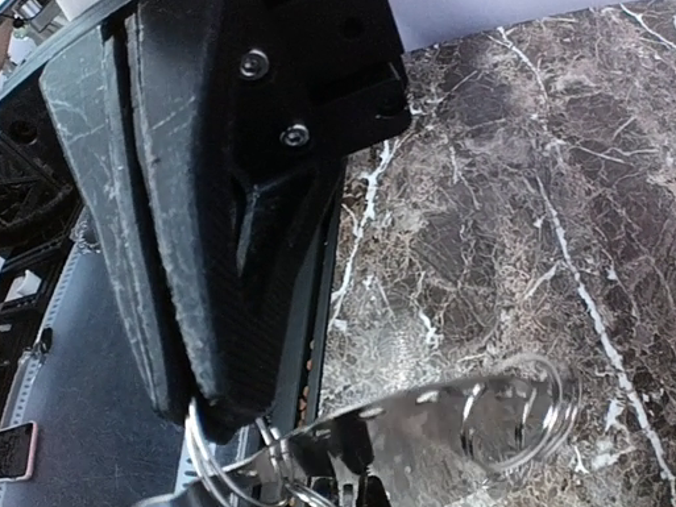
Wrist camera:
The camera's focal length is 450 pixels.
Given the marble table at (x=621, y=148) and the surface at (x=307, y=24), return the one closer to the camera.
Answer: the surface at (x=307, y=24)
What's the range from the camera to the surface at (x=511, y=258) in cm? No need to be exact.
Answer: 31 cm
